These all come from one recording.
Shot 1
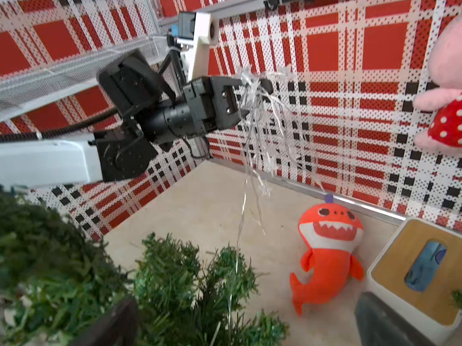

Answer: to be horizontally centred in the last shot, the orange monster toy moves left.
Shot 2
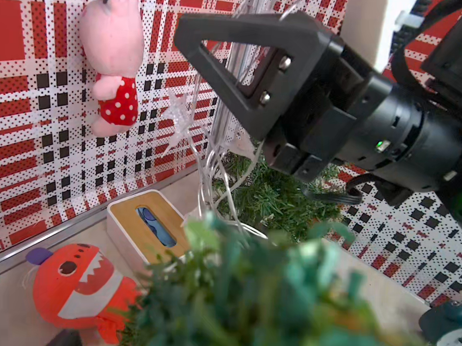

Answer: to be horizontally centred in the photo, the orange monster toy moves right.
